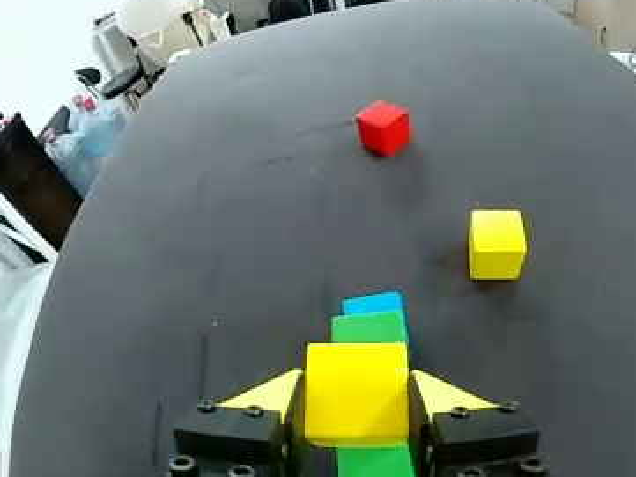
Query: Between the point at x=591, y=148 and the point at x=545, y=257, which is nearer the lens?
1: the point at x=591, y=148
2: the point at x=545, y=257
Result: 2
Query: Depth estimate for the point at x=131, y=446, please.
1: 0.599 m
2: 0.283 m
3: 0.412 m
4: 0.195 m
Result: 4
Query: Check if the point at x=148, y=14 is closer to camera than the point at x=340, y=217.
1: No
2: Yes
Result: 1
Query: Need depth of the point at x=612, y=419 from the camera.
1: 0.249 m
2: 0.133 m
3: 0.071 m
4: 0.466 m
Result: 2
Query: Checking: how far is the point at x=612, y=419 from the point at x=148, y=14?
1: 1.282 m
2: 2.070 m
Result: 2
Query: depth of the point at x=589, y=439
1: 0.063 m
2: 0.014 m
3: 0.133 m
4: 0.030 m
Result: 3
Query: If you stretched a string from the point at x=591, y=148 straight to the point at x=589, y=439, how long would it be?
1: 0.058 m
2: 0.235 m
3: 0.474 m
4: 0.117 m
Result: 2
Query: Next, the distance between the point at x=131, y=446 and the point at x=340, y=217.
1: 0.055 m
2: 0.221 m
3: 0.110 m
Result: 2
